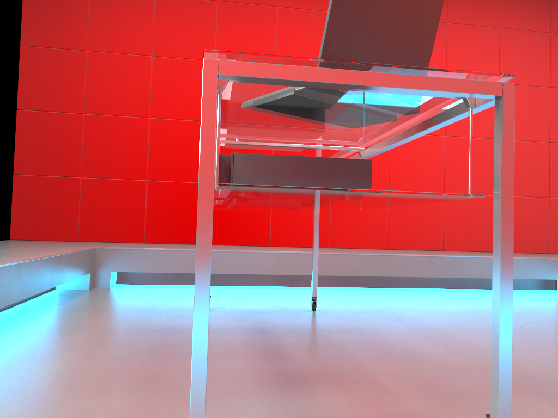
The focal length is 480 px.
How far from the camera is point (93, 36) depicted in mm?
3809

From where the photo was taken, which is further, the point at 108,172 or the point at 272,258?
the point at 108,172

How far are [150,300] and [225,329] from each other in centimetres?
82

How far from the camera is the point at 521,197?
4284 millimetres

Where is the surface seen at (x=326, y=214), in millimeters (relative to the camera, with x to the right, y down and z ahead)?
(397, 48, 4027)

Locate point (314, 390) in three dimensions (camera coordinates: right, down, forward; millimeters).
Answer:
(89, 455, 1210)

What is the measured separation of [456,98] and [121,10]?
358cm

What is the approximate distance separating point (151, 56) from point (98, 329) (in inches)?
105

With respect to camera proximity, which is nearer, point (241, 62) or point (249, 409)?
point (241, 62)

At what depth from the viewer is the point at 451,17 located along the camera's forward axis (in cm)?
425

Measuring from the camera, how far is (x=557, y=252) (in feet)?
14.2

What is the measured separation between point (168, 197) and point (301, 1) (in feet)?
6.50

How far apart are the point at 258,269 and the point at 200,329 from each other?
93.4 inches

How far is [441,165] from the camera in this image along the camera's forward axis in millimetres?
4187

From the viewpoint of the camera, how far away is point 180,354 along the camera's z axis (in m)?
1.51

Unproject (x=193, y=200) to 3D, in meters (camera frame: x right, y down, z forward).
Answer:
(-0.69, -0.07, 3.87)

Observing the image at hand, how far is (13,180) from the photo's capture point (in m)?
3.69

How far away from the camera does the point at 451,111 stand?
1037 mm

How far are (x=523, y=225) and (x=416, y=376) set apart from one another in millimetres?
3440

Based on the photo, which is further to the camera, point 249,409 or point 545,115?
point 545,115

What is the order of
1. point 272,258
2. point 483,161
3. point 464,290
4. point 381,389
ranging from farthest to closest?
point 483,161
point 464,290
point 272,258
point 381,389

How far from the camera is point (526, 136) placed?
431 centimetres

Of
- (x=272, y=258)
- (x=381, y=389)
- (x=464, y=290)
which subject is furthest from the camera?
(x=464, y=290)
